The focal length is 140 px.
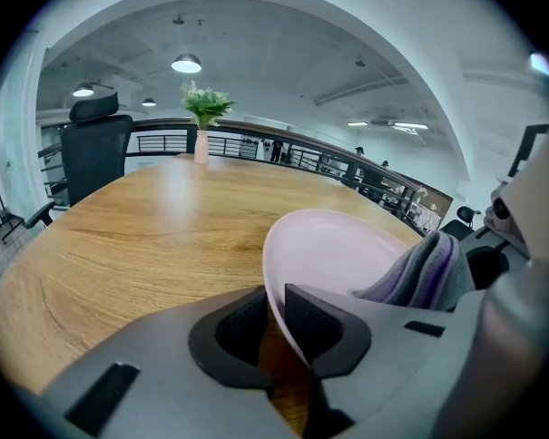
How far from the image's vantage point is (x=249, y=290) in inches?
3.79

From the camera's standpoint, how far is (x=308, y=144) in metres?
0.895

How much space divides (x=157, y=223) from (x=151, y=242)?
0.041m

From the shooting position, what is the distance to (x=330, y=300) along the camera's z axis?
74 millimetres

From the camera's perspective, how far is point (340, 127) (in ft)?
16.033

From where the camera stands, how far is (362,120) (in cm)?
411.7

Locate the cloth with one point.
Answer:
[422,272]

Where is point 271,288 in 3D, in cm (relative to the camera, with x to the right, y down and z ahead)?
(-0.2, 5.7, 10.5)

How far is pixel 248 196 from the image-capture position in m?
0.299

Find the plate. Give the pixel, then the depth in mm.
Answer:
(338, 249), 174 mm

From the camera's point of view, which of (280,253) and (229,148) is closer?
(280,253)

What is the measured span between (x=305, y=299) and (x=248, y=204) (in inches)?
8.45

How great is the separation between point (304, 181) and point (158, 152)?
1016 mm

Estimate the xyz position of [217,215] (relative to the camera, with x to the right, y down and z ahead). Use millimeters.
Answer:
(-91, -6, 208)

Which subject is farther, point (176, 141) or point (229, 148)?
point (229, 148)

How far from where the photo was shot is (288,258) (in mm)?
147

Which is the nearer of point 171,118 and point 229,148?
point 171,118

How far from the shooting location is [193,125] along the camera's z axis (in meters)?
0.676

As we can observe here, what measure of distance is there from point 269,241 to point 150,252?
0.132 meters
